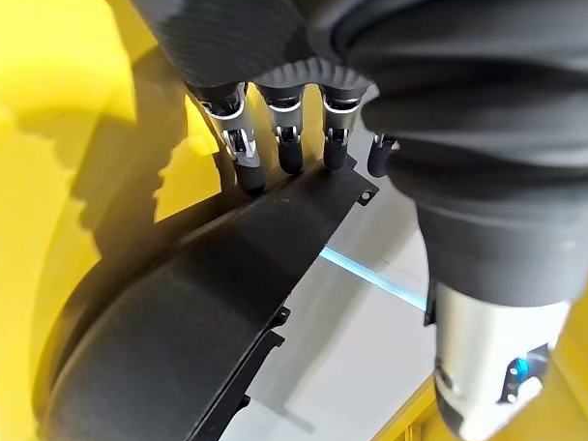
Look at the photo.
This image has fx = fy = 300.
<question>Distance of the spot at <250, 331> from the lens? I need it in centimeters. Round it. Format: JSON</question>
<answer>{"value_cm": 9}</answer>
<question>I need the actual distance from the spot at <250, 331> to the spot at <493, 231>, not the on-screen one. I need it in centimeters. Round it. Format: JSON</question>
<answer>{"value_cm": 7}</answer>
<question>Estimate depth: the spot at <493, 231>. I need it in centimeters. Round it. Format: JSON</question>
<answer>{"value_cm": 5}</answer>
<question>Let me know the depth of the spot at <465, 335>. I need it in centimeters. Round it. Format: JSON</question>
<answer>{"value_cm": 7}</answer>
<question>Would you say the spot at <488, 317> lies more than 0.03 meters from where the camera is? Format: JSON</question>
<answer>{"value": true}</answer>
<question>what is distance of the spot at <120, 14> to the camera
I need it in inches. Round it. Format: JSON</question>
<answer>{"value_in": 4}</answer>
